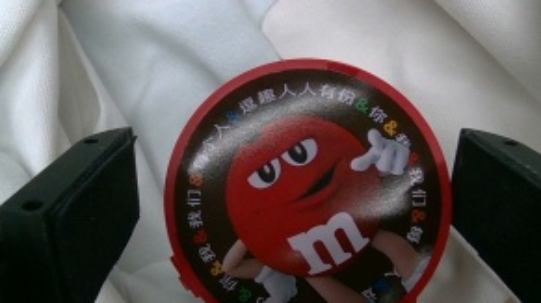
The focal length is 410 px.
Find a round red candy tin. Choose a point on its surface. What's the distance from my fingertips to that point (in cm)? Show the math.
Where the fingertips would meet: pixel (303, 157), depth ~ 11.2 cm
Round red candy tin: pixel (307, 196), depth ~ 8.7 cm
Ahead = object depth - fingertip depth = 8.7 - 11.2 = -2.5 cm
Right of the fingertips ~ -0.1 cm
Down from the fingertips ~ 0.8 cm
Total distance = sqrt(ahead**2 + right**2 + down**2) = sqrt((-2.5)**2 + (-0.1)**2 + 0.8**2) = 2.6 cm
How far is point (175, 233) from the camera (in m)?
0.087
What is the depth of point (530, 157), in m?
0.082
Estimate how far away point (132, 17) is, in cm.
17.4
